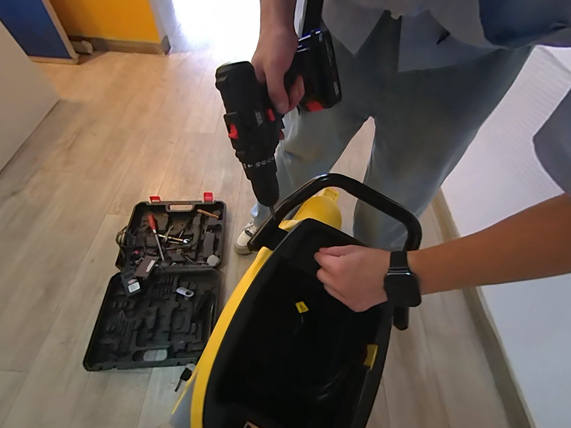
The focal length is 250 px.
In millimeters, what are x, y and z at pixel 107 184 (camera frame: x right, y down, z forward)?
(-890, -148, 1226)

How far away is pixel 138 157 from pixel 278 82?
4.357ft

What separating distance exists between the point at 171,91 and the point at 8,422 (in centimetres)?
174.1

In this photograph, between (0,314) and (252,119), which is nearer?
(252,119)

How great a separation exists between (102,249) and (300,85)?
110.7 centimetres

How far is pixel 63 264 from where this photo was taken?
3.253 feet

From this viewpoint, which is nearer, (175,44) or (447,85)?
(447,85)

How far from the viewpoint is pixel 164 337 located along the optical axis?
0.859m

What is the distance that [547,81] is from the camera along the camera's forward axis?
73.5 cm

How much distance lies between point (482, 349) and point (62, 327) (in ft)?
4.885

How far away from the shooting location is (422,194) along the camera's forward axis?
0.596m

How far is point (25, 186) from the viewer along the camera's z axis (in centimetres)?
116.1

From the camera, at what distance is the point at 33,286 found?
93.6cm

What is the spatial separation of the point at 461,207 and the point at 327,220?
0.566 metres

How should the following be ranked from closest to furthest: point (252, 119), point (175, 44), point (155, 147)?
point (252, 119)
point (155, 147)
point (175, 44)

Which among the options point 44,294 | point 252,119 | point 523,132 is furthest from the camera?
point 44,294

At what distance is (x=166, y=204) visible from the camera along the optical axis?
44.47 inches

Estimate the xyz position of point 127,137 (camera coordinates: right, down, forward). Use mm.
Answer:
(-925, -449, 1435)

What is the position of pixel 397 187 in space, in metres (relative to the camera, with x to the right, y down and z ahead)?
(0.274, -0.065, 0.601)

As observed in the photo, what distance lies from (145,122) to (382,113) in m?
1.471

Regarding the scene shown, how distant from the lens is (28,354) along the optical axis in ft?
2.619

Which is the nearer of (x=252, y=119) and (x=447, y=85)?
(x=252, y=119)

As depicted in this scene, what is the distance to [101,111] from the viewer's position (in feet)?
5.044
